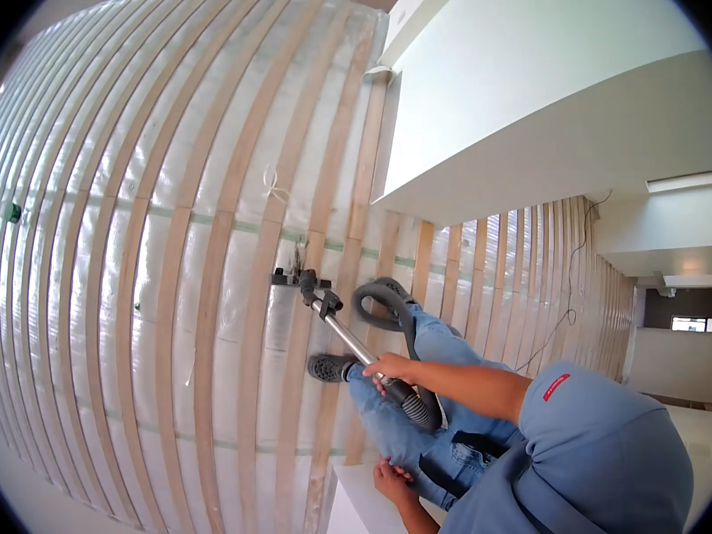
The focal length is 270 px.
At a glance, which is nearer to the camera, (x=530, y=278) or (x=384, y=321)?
(x=384, y=321)

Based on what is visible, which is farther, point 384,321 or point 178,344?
point 384,321

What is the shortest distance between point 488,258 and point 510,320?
45.3 cm

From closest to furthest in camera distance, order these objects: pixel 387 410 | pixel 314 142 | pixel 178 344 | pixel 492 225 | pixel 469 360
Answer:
1. pixel 469 360
2. pixel 387 410
3. pixel 178 344
4. pixel 314 142
5. pixel 492 225

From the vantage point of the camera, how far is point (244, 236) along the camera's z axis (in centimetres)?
105.5

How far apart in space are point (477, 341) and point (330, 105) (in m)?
1.513

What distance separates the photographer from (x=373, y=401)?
816 mm

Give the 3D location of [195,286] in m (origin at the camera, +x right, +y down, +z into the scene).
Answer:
(-0.659, 0.076, 0.981)

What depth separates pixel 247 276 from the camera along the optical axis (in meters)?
1.062

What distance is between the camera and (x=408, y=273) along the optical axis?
51.46 inches

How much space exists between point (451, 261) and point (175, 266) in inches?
51.96

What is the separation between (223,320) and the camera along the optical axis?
101.7 centimetres

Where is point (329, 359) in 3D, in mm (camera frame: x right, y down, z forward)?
(-111, 387, 1100)

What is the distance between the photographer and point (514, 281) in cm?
154.5

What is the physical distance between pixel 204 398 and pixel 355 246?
37.38 inches

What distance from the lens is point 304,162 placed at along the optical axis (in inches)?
45.91

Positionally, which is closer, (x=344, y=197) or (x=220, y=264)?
(x=220, y=264)

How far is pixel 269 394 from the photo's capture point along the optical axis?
1048 millimetres

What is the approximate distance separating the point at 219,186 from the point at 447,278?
3.878 feet

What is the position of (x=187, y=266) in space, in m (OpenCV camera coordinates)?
(-0.691, -0.004, 0.973)

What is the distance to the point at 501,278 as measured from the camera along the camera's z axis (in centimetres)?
149.4

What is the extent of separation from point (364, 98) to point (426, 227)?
763 mm

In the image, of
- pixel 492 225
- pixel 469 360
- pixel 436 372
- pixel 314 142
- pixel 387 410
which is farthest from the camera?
pixel 492 225
